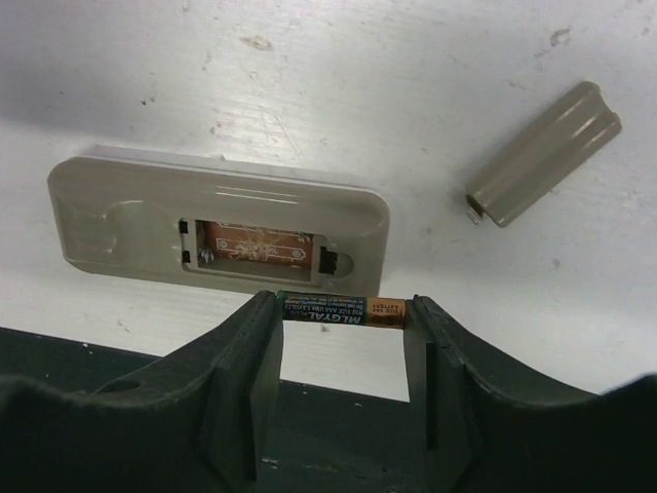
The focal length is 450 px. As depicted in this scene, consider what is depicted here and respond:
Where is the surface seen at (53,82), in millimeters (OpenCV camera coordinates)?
(-104, -62, 173)

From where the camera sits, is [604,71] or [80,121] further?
[80,121]

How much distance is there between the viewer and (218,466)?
0.251ft

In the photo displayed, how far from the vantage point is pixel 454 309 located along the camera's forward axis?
199mm

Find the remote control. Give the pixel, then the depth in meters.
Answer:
(218, 221), 0.168 meters

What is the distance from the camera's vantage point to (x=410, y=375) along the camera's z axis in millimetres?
135

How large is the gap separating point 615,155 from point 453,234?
0.066 m

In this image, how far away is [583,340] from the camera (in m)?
0.199

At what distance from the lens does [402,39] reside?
0.495 feet

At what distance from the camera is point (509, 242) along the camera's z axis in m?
0.181

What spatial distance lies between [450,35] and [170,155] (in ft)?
0.375

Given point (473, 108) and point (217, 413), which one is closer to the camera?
point (217, 413)

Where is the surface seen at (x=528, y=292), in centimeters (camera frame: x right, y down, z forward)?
(8.8, 2.0, 19.0)

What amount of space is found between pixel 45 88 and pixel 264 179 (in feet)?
0.297

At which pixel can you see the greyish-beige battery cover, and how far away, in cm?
(543, 154), 15.6 cm

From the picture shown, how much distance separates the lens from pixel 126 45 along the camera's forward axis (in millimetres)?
163

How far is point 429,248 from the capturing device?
7.33 inches

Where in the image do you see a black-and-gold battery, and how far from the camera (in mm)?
(331, 308), 142 mm

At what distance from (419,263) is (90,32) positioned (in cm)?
15.2

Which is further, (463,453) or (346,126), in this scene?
(346,126)
